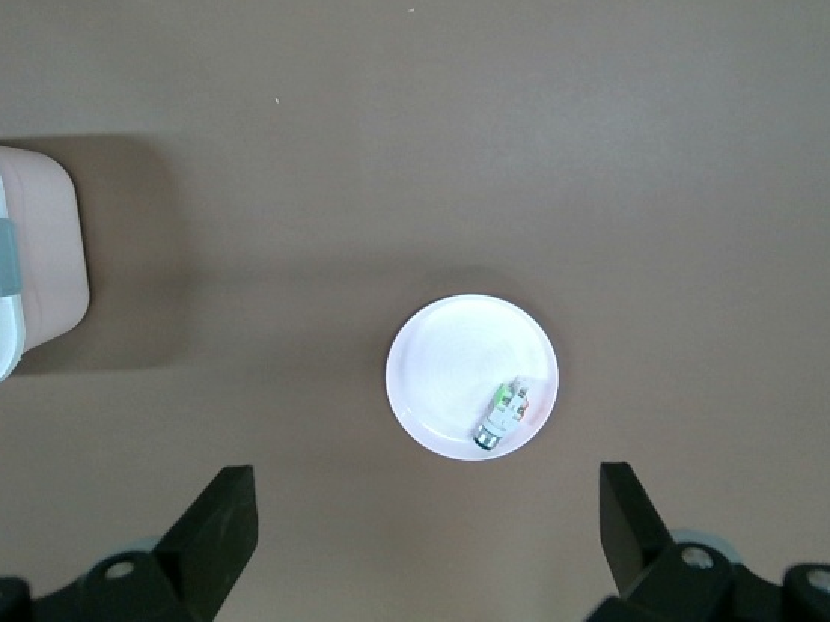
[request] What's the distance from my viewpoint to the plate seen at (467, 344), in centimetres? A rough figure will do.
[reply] about 63 centimetres
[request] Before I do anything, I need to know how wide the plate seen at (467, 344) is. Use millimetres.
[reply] about 184 millimetres
